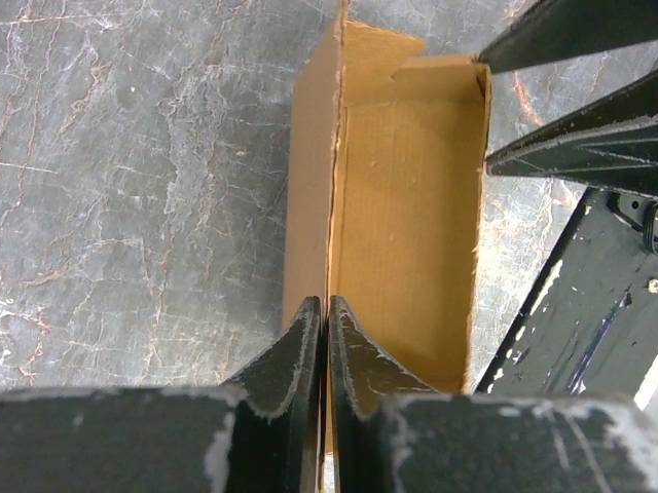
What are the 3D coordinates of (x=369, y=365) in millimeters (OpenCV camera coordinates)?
(8, 23, 87)

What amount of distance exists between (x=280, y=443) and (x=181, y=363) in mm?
258

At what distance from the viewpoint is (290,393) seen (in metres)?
0.070

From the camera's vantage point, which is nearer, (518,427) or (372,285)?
(518,427)

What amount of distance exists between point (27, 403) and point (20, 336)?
0.289 m

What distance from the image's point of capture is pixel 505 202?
0.315 metres

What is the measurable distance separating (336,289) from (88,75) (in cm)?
19.6

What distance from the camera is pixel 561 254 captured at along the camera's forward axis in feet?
1.068

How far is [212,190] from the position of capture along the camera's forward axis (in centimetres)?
28.0

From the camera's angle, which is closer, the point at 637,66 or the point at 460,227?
the point at 460,227

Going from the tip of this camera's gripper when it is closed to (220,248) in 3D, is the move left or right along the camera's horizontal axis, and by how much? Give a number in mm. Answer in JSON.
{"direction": "left", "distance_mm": 67}

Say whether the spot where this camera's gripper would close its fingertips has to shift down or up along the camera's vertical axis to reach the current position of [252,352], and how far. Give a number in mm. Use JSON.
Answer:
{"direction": "down", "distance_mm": 51}

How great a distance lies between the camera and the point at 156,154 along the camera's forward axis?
273 mm

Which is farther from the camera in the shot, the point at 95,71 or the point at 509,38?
the point at 95,71

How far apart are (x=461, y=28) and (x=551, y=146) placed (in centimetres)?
17.4

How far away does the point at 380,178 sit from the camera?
27.5 centimetres

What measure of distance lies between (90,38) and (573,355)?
0.391m

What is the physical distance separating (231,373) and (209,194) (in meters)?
0.117

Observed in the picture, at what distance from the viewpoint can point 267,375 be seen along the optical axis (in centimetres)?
8.1

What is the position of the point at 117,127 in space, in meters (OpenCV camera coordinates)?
(-0.128, -0.072, 0.268)

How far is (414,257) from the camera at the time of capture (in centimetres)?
27.1

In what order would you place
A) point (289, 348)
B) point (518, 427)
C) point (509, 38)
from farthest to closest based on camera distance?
1. point (509, 38)
2. point (289, 348)
3. point (518, 427)

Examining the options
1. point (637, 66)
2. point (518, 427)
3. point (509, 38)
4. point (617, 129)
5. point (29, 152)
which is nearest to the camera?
point (518, 427)

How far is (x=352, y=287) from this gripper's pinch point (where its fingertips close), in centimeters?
12.9

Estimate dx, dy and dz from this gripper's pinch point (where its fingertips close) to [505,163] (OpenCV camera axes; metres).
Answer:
(0.075, -0.053, 0.035)

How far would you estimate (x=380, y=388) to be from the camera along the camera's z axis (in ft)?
0.244

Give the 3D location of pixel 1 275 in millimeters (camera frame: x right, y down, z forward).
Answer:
(-195, 18, 262)
